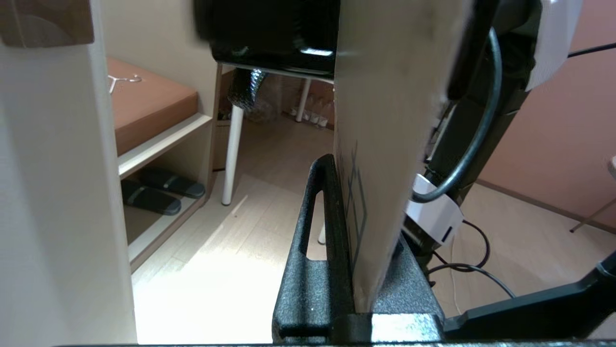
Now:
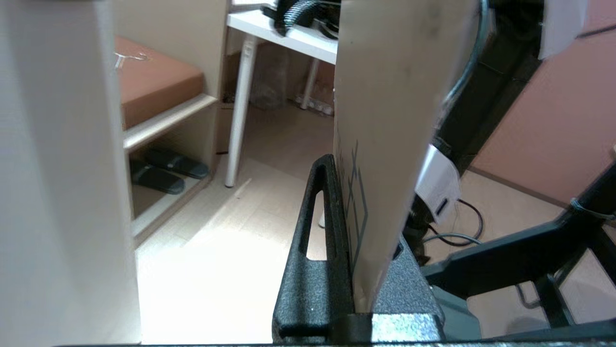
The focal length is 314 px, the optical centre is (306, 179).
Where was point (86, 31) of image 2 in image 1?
[79, 71]
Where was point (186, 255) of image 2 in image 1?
[183, 278]
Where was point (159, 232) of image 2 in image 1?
[155, 255]
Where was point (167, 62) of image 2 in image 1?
[161, 83]
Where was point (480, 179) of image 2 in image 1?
[478, 189]
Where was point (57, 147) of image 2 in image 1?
[49, 190]
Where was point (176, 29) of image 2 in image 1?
[170, 50]
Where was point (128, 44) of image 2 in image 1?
[122, 65]
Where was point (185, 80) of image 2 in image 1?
[180, 101]
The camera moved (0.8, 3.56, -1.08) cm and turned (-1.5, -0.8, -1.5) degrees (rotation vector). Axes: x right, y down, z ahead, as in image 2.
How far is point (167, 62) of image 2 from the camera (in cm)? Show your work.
Match in image 1: (161, 83)
Lens distortion: small
Corrected for the turn = (161, 83) rotated by (1.5, 0.8, 1.5) degrees = (168, 71)
Disparity in y = 71 - 62 = 9 px, too small to triangulate
Estimated depth ≈ 109.7 cm
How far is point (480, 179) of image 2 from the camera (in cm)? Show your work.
Match in image 1: (478, 189)
Lens distortion: small
Corrected for the turn = (478, 189) rotated by (1.5, 0.8, 1.5) degrees = (483, 185)
Disparity in y = 185 - 179 = 6 px, too small to triangulate
Estimated depth ≈ 217.5 cm
